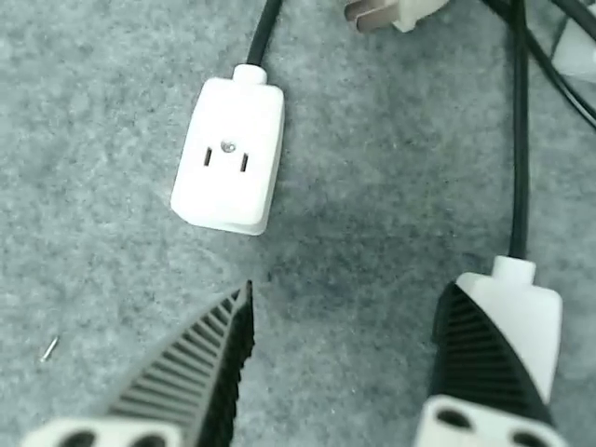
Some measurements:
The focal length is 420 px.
Which is farther away in this picture, point [77, 14] or the white two-slot socket @ [228, 168]?
=> point [77, 14]
What is the distance between the camera and point [140, 250]? A rough figure will do.
=> 16 cm
Can you tell how far point [489, 68] is from the camera? A rough figure will do.
=> 15 cm
Give me the range from the camera to point [296, 434]. A rough figure will do.
=> 15 cm
Find the distance between point [227, 17] and the camera. A rough figure will do.
=> 16 cm
please estimate depth for point [204, 295]
A rough figure will do.
=> 15 cm
If I'm looking through this camera, how far away is point [318, 301]? A rough figure will do.
=> 15 cm
how far away is the white two-slot socket @ [228, 168] from point [489, 68]
A rough figure will do.
=> 10 cm
